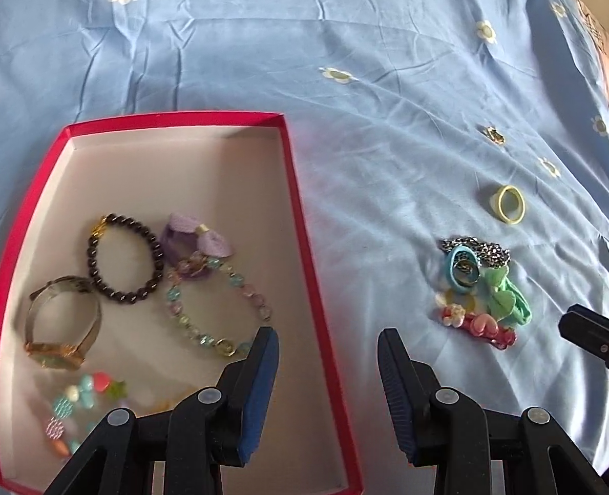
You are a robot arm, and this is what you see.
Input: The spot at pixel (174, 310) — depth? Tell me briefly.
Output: Maybe 0.175m.
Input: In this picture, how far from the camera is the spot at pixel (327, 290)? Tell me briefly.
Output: Around 0.199m.
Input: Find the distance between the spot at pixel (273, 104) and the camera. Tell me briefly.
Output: Roughly 0.290m.
